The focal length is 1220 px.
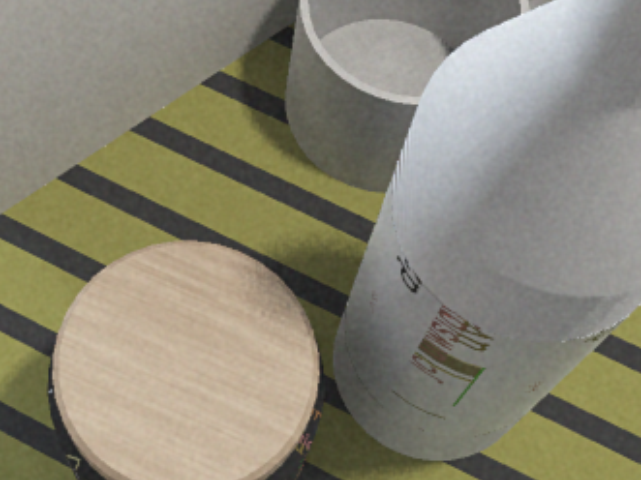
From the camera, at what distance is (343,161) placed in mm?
486

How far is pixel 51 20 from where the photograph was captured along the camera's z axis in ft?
1.293

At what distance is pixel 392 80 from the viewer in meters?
0.518

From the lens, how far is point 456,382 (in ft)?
1.211

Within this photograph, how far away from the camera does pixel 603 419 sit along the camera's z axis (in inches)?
18.72

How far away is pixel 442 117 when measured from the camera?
0.293 m

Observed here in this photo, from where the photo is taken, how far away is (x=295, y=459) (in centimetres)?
37.3

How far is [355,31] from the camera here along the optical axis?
52.5 centimetres
